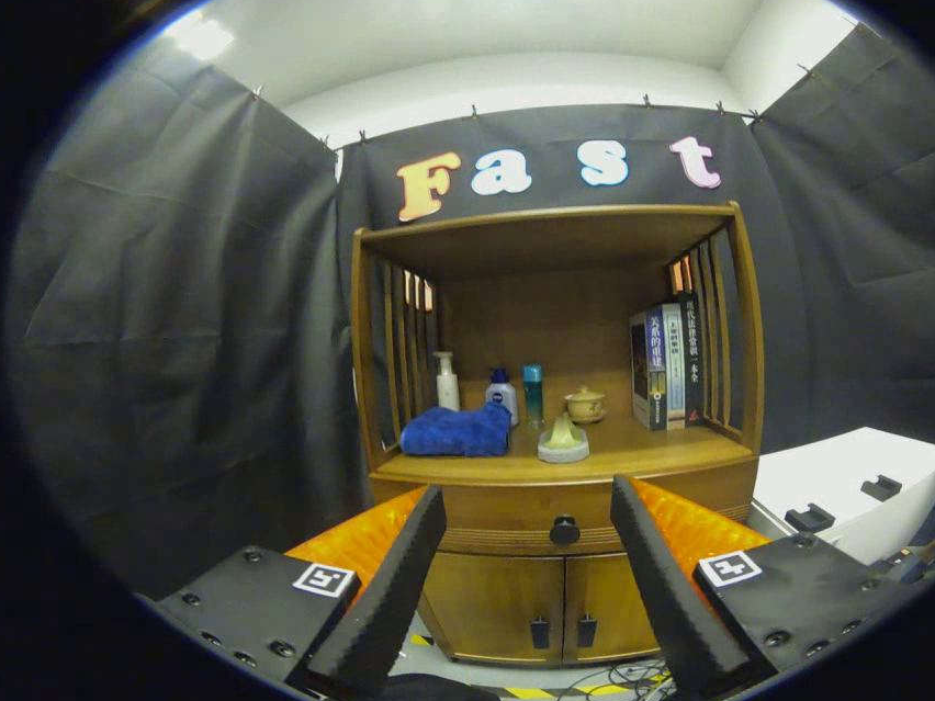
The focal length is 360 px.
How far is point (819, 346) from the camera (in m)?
1.157
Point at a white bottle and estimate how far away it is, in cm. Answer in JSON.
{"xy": [449, 395], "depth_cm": 79.7}
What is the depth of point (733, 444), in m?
0.472
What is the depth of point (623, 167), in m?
1.431
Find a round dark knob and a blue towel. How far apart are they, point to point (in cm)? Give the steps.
Round dark knob: pixel (565, 532), depth ≈ 41.8 cm
Blue towel: pixel (468, 433), depth ≈ 55.6 cm
Difference in the image plane ≈ 19.2 cm
Depth difference = 55.6 − 41.8 = 13.8 cm
Total distance = √(difference in the image plane² + depth difference²) = √(19.2² + 13.8²) = 23.6 cm
